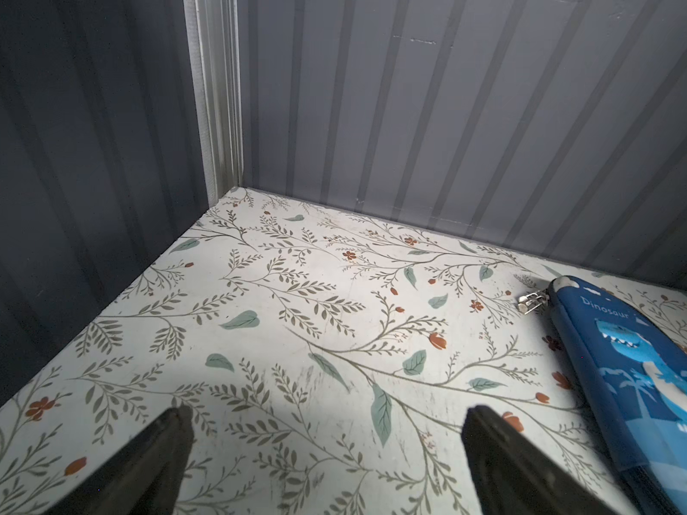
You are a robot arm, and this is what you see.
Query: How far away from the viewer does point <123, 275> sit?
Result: 29.4 centimetres
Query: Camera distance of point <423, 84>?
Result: 35.0 centimetres
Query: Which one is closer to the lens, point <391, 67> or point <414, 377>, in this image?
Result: Point <414, 377>
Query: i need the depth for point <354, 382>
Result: 22.3 centimetres
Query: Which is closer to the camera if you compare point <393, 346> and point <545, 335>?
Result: Point <393, 346>
